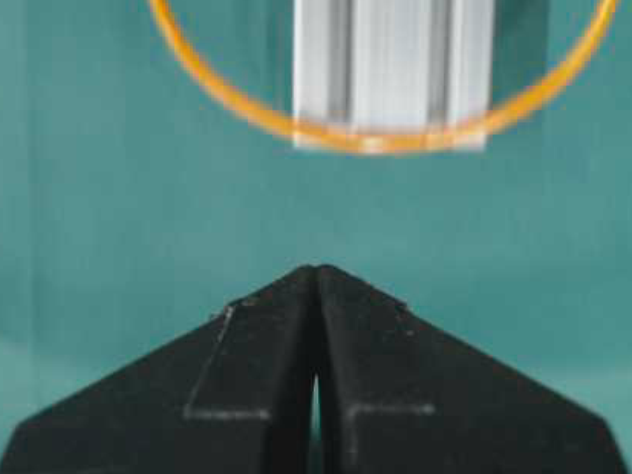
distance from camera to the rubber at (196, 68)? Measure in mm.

300 mm.

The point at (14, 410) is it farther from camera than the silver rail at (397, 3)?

Yes.

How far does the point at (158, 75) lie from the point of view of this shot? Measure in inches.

13 in.

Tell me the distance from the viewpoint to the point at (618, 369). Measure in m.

0.36 m.

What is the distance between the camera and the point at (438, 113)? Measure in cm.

31 cm.

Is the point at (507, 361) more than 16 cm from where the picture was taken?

Yes.

